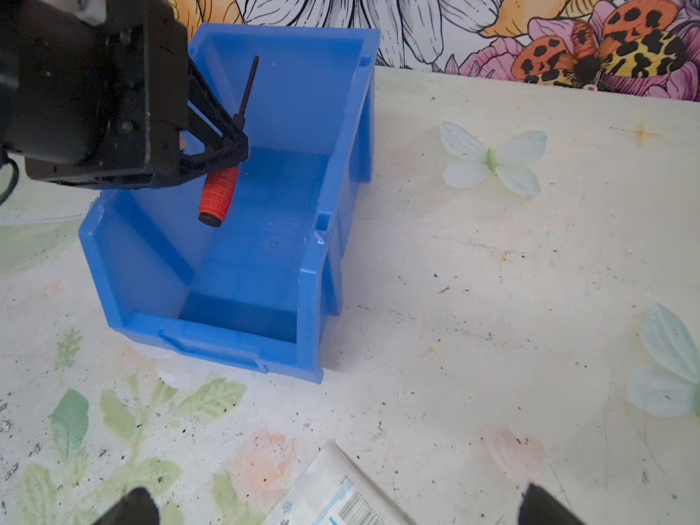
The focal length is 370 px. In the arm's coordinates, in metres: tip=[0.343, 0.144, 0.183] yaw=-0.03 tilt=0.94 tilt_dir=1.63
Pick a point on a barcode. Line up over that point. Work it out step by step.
Barcode: at (358, 514)
Spot straight below the gripper: (360, 496)
Offset right in the image ~ -0.002 m
Offset up in the image ~ -0.010 m
Image right, in the arm's axes = (cos(yaw), sin(yaw)) = (cos(-0.03), sin(-0.03)) = (1.000, -0.030)
Image up, in the arm's axes = (-sin(yaw), cos(yaw)) = (0.030, 1.000)
Move = offset right * image right + offset up * image up = -0.002 * (1.000, -0.030) + (-0.010) * (0.030, 1.000) = (-0.002, -0.010) m
Goal = tip + move = (0.343, 0.144) + (-0.002, -0.010) = (0.341, 0.134) m
Distance to move = sqrt((-0.002)**2 + (-0.010)**2) = 0.010 m
Already lined up (within 0.02 m)? 0.010 < 0.02, so yes
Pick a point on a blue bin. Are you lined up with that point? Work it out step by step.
Blue bin: at (230, 294)
Spot straight below the gripper: (360, 496)
Offset right in the image ~ -0.108 m
Offset up in the image ~ 0.146 m
Image right, in the arm's axes = (cos(yaw), sin(yaw)) = (cos(-0.03), sin(-0.03)) = (1.000, -0.030)
Image up, in the arm's axes = (-sin(yaw), cos(yaw)) = (0.030, 1.000)
Move = offset right * image right + offset up * image up = -0.108 * (1.000, -0.030) + 0.146 * (0.030, 1.000) = (-0.104, 0.149) m
Goal = tip + move = (0.343, 0.144) + (-0.104, 0.149) = (0.239, 0.293) m
Distance to move = sqrt((-0.104)**2 + 0.149**2) = 0.182 m
Lined up (within 0.02 m)? 0.182 >= 0.02, so no
